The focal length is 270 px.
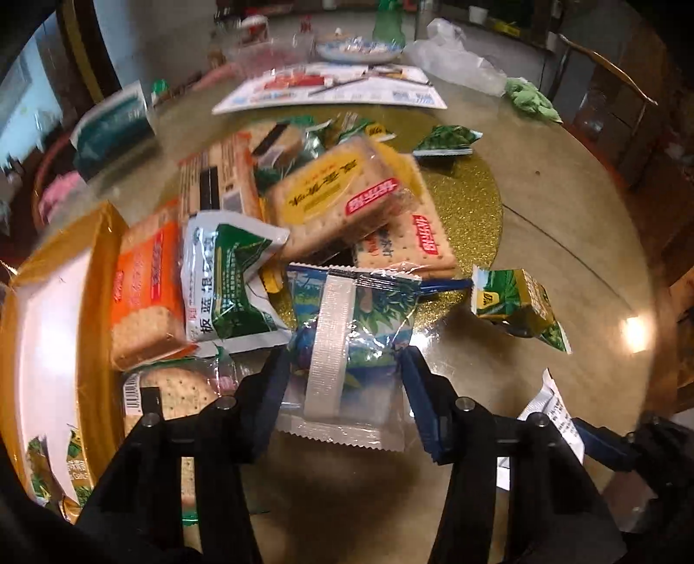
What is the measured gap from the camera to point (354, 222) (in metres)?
0.126

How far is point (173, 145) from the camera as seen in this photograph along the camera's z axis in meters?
0.293

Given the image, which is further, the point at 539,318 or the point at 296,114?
the point at 296,114

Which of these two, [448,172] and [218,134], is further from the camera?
[218,134]

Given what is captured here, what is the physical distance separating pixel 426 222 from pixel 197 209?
0.460 feet

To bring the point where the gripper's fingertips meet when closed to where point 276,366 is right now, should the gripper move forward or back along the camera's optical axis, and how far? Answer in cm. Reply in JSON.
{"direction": "back", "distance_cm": 3.2}

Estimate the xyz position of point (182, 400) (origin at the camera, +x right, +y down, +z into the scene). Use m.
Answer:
(-0.077, 0.054, 0.101)

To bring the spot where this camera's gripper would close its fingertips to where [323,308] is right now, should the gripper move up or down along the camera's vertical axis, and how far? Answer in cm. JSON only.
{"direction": "up", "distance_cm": 2.6}

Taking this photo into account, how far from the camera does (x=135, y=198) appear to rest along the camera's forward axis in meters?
0.245

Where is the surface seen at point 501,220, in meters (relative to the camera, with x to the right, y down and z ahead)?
(0.126, -0.053, 0.183)

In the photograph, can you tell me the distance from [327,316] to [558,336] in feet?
0.381

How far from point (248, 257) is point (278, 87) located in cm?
33.4

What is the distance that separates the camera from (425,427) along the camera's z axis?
3.02 inches

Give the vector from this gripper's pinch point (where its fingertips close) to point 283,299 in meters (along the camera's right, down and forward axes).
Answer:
(-0.035, -0.028, 0.021)

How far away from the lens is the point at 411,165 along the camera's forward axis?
0.556ft

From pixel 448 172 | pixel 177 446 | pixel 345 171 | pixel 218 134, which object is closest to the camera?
pixel 177 446

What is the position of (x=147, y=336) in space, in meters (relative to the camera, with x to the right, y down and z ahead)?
(-0.105, 0.026, 0.113)

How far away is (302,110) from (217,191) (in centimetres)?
18.7

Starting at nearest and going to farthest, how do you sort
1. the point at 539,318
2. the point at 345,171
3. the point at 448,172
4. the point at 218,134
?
the point at 539,318, the point at 345,171, the point at 448,172, the point at 218,134

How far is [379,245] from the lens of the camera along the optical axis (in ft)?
0.449

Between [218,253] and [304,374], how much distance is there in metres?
0.072

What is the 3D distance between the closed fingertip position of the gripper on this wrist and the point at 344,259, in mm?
50

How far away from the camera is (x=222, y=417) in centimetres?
6.8

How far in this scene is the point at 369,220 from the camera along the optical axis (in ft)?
0.418

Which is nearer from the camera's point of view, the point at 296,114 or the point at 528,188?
the point at 528,188

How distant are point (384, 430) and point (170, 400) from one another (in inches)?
4.01

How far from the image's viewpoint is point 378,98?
10.56 inches
